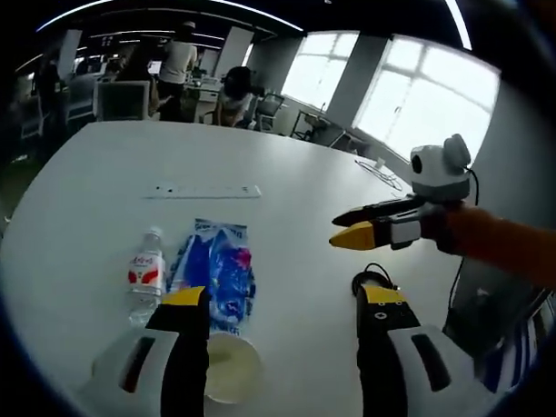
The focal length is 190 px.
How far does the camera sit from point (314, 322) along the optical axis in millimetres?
270

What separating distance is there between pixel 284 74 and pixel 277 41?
1605 mm

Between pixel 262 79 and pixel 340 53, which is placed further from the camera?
pixel 262 79

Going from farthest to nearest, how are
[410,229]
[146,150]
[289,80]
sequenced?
1. [289,80]
2. [146,150]
3. [410,229]

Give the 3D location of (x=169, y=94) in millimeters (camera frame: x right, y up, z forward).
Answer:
(-1463, 1502, 1927)

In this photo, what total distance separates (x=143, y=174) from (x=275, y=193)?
0.377 m

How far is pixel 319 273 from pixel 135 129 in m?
0.861

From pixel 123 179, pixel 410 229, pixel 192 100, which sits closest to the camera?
pixel 410 229

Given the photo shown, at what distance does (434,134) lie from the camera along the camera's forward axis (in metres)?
1.557

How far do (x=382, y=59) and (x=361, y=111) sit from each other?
964mm

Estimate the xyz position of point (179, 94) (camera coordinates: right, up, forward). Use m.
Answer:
(-1.357, 1.548, 2.020)

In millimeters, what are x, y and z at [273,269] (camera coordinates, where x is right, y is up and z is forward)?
(-8, -110, 335)

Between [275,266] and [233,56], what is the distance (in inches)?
240.54

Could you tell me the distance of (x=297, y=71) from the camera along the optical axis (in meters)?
3.514

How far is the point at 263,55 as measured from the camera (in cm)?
460.9

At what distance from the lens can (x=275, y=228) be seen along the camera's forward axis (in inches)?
16.92

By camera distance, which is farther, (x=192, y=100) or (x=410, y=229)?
(x=192, y=100)

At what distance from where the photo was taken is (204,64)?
4493 millimetres

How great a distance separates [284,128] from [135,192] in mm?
3630

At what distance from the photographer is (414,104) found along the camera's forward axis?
1.694 m

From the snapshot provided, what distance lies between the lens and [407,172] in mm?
1921

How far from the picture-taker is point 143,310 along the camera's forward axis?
15.6 centimetres

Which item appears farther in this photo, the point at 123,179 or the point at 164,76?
the point at 164,76
